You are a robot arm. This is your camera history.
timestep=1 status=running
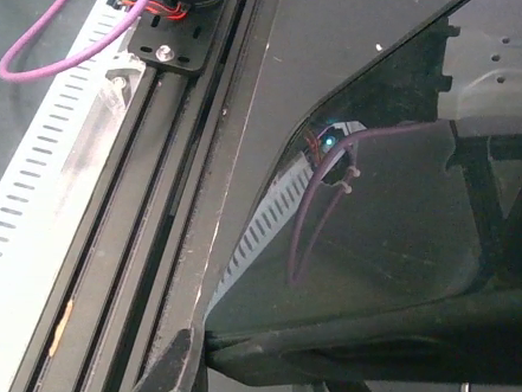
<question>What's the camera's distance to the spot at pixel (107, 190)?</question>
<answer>Close to 36.0 cm.</answer>
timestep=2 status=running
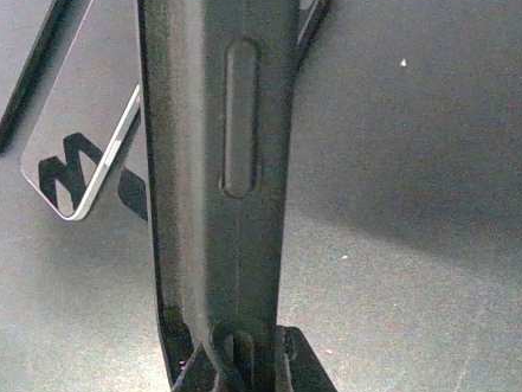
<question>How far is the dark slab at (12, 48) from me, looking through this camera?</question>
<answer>That's 31.9 cm.</answer>
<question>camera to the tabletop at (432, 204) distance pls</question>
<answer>I'd say 18.0 cm.</answer>
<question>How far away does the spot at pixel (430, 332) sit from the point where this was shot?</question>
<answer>The depth is 17.6 cm.</answer>
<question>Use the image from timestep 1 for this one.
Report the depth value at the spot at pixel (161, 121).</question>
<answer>39.4 cm or so.</answer>
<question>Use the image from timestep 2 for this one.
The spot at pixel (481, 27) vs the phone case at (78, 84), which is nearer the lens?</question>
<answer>The spot at pixel (481, 27) sits closer.</answer>
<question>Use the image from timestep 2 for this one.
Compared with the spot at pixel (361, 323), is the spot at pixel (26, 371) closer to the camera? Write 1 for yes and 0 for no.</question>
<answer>0</answer>
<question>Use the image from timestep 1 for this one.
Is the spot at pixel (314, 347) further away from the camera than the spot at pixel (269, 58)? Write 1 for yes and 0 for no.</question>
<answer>0</answer>
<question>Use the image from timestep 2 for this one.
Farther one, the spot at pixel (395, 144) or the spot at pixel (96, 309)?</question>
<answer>I think the spot at pixel (96, 309).</answer>
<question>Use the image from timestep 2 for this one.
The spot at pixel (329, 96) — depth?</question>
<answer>20.5 cm.</answer>
